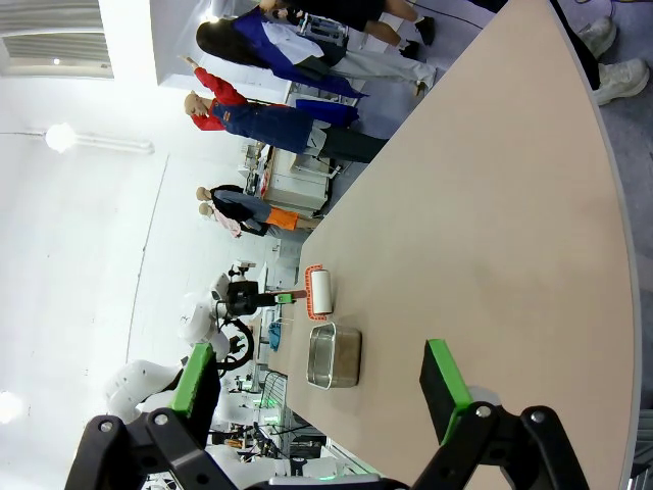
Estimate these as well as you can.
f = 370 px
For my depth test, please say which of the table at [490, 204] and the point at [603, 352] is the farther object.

The table at [490, 204] is the more distant one.

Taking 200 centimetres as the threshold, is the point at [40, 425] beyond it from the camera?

Yes

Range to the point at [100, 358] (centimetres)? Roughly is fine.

Depth: 399 centimetres.

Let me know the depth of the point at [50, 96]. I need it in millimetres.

Somewhere near 3455 millimetres.

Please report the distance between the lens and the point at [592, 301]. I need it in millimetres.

Somewhere near 236 millimetres.

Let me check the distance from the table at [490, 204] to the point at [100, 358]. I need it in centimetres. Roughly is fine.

approx 496 centimetres

